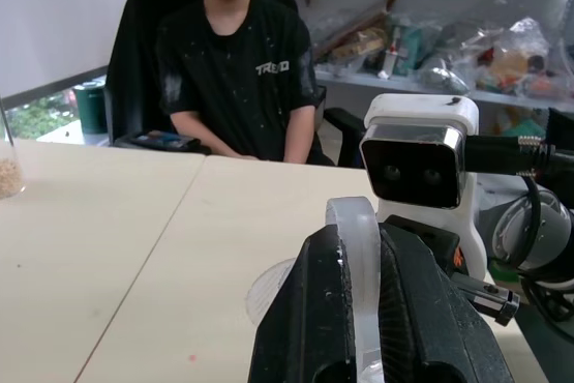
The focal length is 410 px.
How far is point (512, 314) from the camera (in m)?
0.161
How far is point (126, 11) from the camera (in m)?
1.048
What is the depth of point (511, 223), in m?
0.254
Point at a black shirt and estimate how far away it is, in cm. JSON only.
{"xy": [235, 70], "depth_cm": 100.5}
